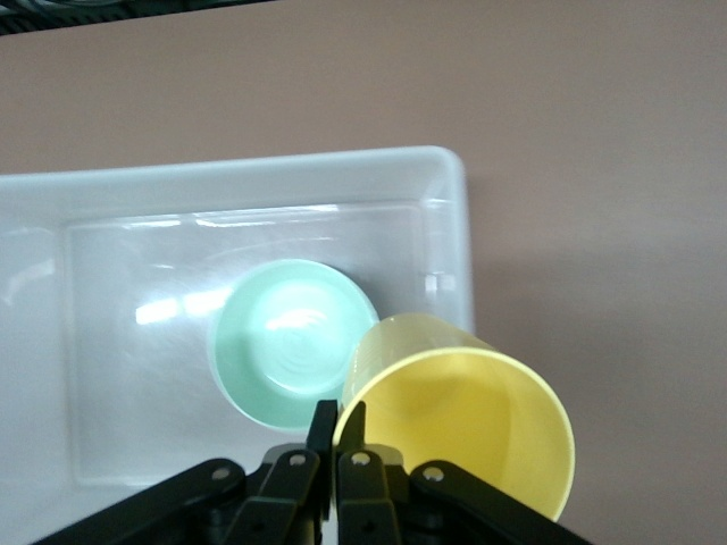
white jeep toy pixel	Can't see any white jeep toy.
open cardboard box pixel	Can't see any open cardboard box.
